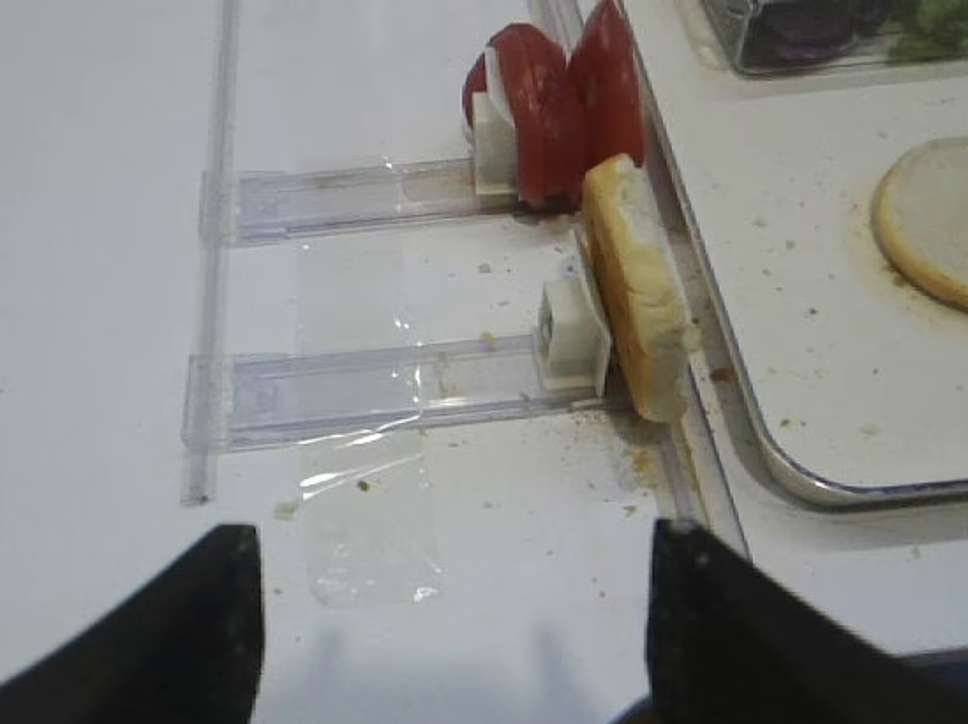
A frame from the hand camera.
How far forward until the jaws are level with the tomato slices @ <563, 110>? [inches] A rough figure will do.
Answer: 10
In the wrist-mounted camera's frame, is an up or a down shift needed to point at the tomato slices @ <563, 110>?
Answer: up
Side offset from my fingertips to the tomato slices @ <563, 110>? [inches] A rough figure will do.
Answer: right: 2
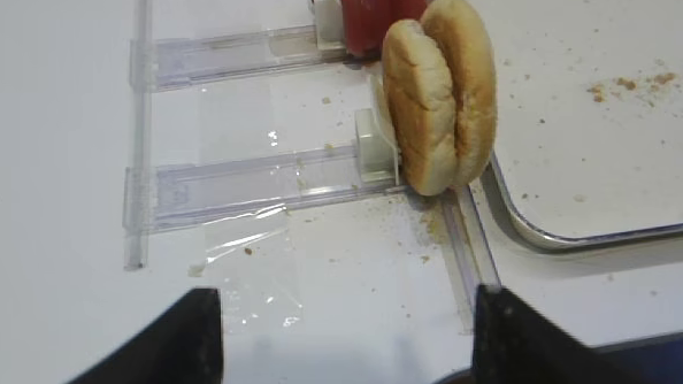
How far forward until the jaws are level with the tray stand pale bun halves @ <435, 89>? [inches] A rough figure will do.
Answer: 5
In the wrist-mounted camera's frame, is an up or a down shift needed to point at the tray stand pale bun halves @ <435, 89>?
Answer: up
